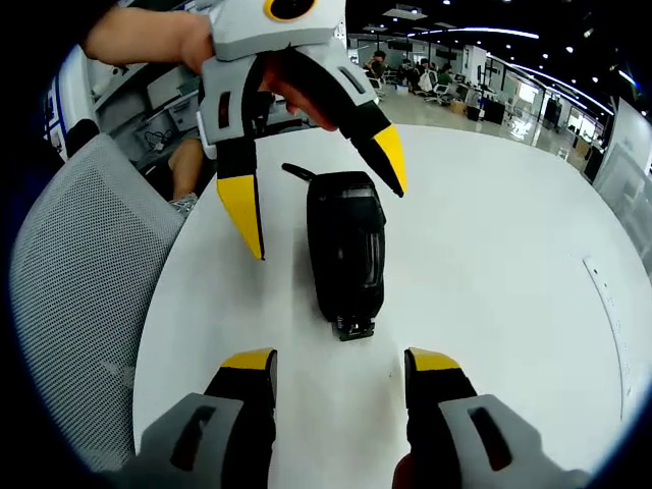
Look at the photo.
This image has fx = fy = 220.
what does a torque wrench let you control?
How tightly a fastener is turned
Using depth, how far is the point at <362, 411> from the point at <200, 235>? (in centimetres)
approximately 24.8 cm
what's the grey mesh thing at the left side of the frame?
The back of a chair
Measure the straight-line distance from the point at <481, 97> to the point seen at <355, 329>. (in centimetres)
approximately 505.3 cm
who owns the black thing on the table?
Can't tell from a photo.
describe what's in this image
A wrist-camera view of a white table in an open office, with a black device that looks like a hair clipper lying between yellow-tipped grippers and a grey mesh chair to the left.
